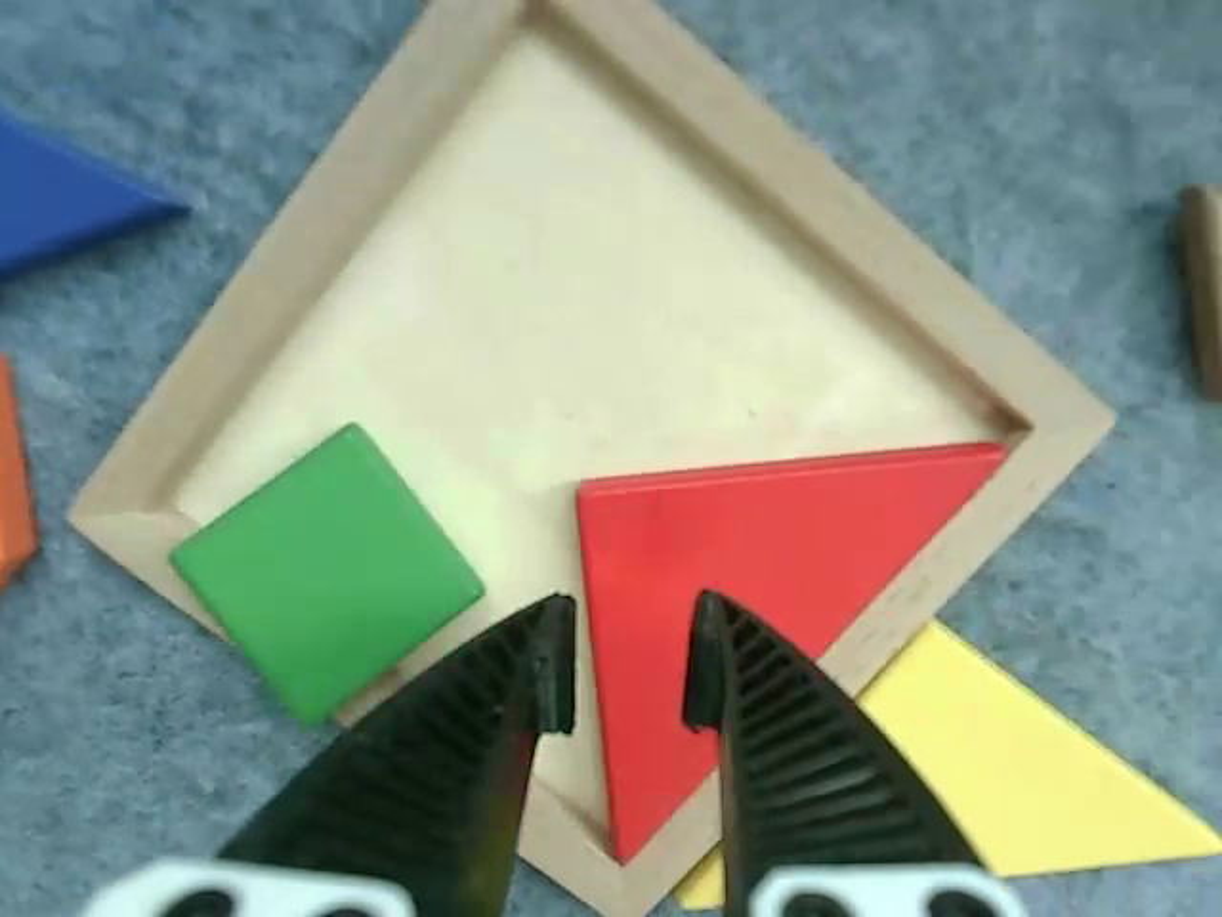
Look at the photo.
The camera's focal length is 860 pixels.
Taking depth into account, the square wooden tray at (289, 258) and the red triangle at (764, 545) are 9 cm apart.
The red triangle at (764, 545) has a depth from the camera of 14 cm.
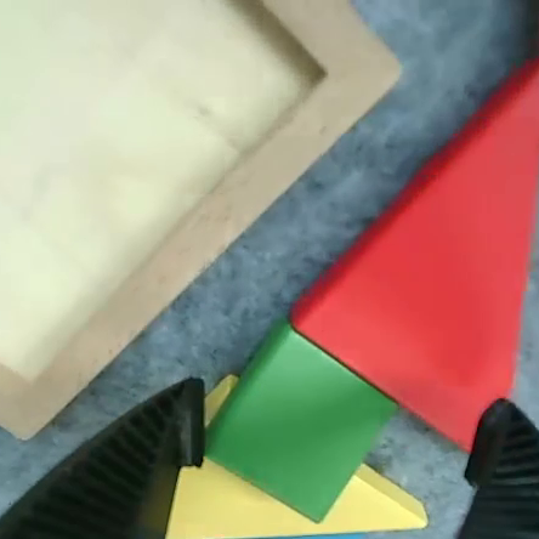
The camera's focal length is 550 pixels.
Taking depth into account, the green square at (304, 419) and the red triangle at (443, 279) are 4 cm apart.
The yellow triangle at (237, 510) has a depth from the camera of 14 cm.
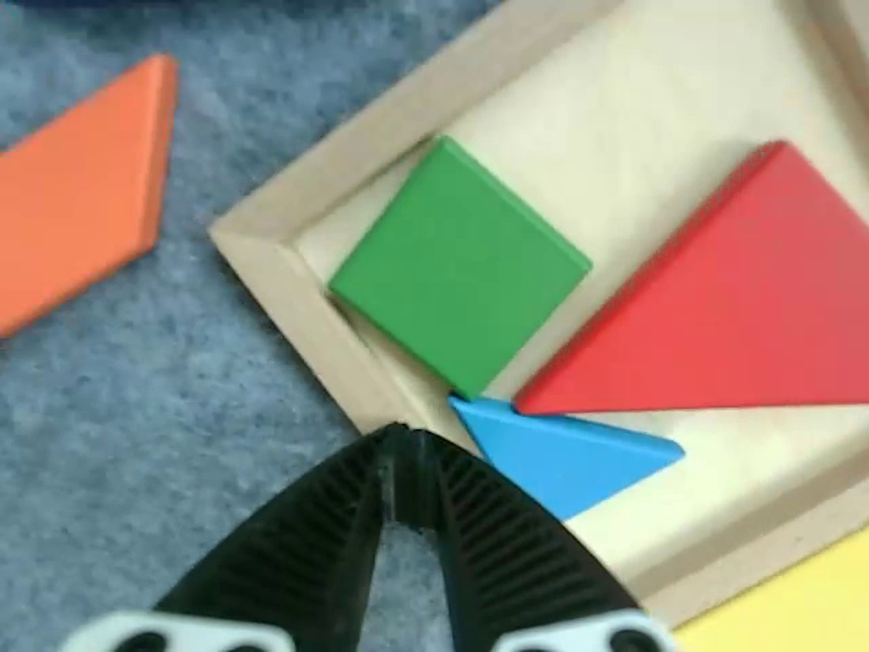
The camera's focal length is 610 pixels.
Taking depth into account, the square wooden tray at (293, 291) and the red triangle at (727, 328) are 8 cm apart.
The light blue triangle at (564, 454) has a depth from the camera of 12 cm.
